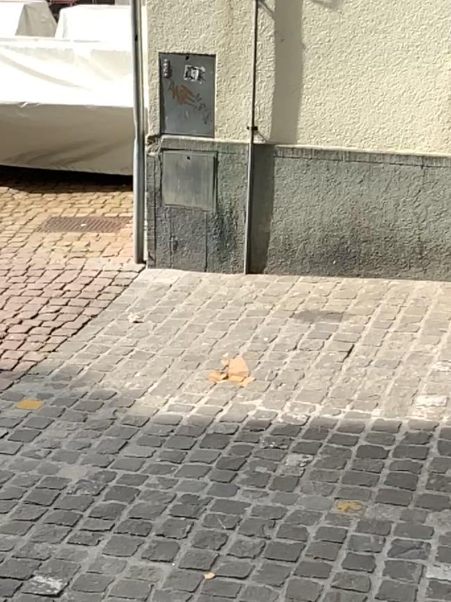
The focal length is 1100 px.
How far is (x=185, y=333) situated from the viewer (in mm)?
4994

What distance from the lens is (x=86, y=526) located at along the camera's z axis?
3310 mm

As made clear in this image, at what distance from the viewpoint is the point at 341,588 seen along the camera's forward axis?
9.62 feet

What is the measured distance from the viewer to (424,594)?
290 centimetres

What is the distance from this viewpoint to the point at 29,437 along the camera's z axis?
13.0 feet

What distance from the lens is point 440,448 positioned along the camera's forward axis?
3.80 metres

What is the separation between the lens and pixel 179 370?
456 cm

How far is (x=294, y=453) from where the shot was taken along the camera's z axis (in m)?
3.79
